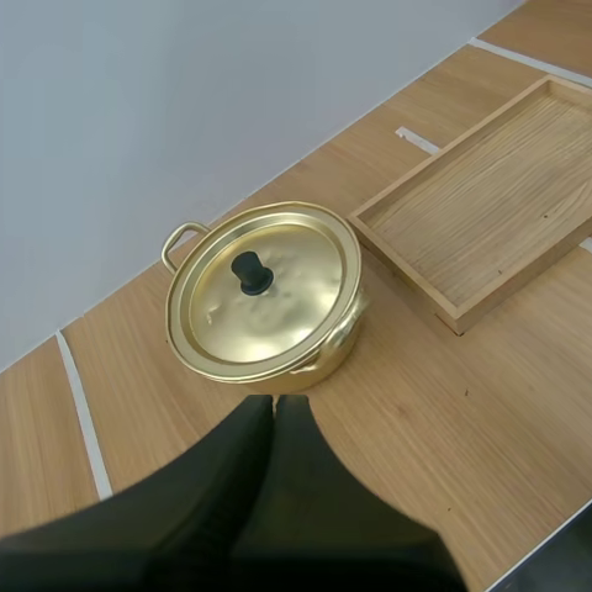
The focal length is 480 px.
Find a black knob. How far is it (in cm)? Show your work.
Pixel: (252, 270)
Edges: (236, 258), (265, 290)
Span in the image = √((265 - 236)² + (290 - 258)²) = 43 px
Real span ≈ 3.3 cm
Depth = focal length · real span / span in the image = 480 · 3.3 / 43 = 36.8 cm
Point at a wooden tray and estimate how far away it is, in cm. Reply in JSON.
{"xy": [464, 301], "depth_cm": 38.8}
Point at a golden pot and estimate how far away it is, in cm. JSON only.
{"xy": [264, 296], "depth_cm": 36.8}
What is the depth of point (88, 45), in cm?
39.3
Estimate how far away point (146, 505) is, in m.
0.06
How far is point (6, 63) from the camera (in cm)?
37.1
